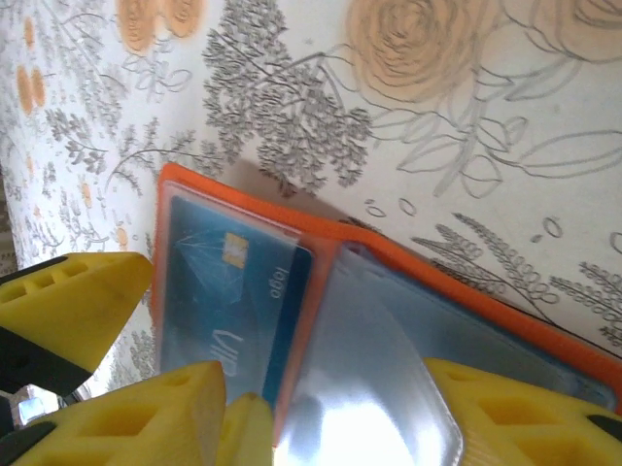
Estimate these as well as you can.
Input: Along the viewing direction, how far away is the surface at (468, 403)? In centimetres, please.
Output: 6.7 cm
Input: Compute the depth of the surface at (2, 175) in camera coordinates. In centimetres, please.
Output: 45.3 cm
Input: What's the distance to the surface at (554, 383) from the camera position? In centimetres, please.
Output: 7.7 cm
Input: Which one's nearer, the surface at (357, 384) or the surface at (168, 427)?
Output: The surface at (168, 427)
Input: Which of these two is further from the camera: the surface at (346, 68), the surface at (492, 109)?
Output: The surface at (346, 68)
